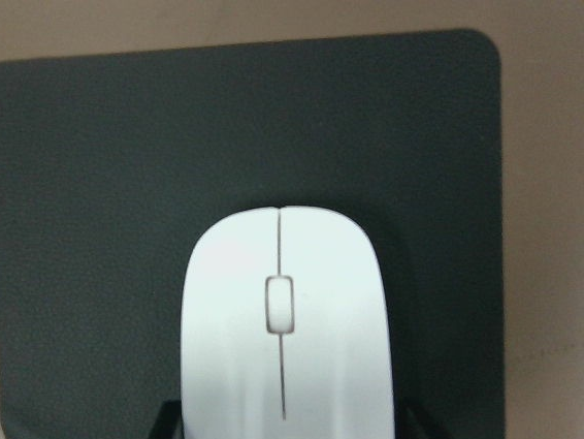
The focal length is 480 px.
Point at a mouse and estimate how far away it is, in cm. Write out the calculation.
Pixel: (287, 393)
Opposite edges: (180, 354), (389, 349)
Apparent span = sqrt((389 - 180)**2 + (354 - 349)**2) = 209 px
True span ~ 5.5 cm
Distance = focal length * true span / apparent span = 480 * 5.5 / 209 = 12.6 cm
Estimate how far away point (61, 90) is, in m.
0.147
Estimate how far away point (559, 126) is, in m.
0.140
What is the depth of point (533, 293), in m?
0.145
